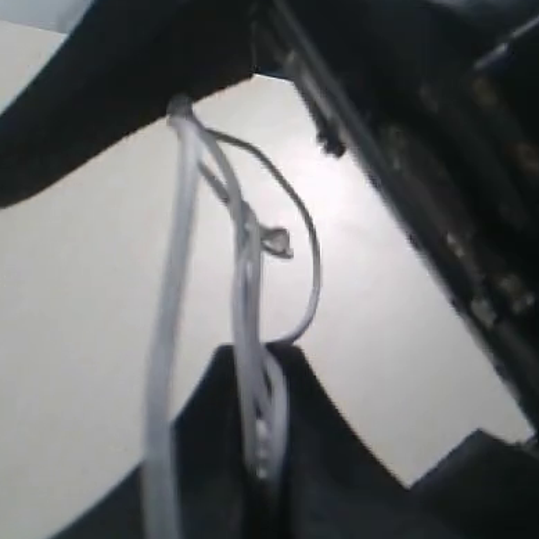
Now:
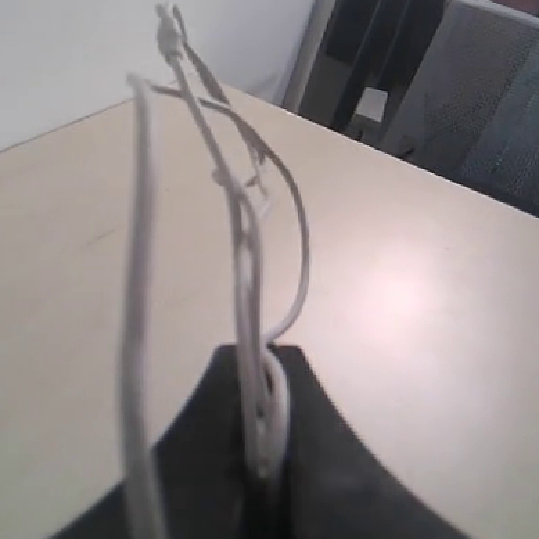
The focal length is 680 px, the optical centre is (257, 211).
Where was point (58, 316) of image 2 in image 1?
out of view
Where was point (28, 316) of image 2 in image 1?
out of view
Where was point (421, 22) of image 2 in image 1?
out of view
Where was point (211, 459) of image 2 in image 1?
on the gripper
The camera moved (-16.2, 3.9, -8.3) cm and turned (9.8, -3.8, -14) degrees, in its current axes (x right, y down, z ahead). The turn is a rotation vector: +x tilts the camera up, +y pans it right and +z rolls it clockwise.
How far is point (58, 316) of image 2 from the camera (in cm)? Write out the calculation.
In image 1: out of view, so can't triangulate
Depth ≈ 47.0 cm
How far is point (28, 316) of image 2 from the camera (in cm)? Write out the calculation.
In image 1: out of view, so can't triangulate
Depth ≈ 46.1 cm
